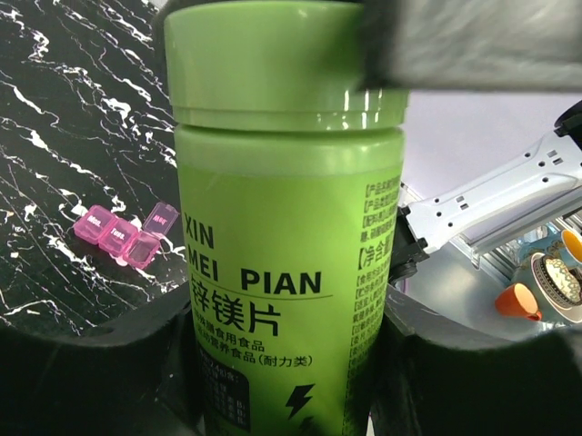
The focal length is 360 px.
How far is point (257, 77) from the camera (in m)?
0.056
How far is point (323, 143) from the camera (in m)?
0.061
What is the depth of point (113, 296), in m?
0.382
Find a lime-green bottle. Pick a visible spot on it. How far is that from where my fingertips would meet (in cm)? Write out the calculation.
Where the fingertips would meet: at (287, 267), depth ≈ 14.9 cm
Lime-green bottle: at (289, 154), depth ≈ 6.1 cm
Forward = object depth - fingertip depth = 6.1 - 14.9 = -8.8 cm
Right of the fingertips ≈ 0.1 cm
Down from the fingertips ≈ -3.1 cm
Straight-line distance = √(forward² + right² + down²) = √((-8.8)² + 0.1² + (-3.1)²) = 9.3 cm
